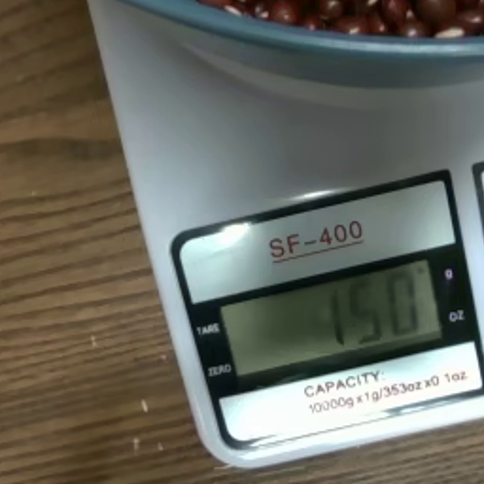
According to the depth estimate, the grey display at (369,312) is 0.151 m from the camera.
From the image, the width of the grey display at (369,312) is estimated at 0.018 m.
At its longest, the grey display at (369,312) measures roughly 0.051 m.
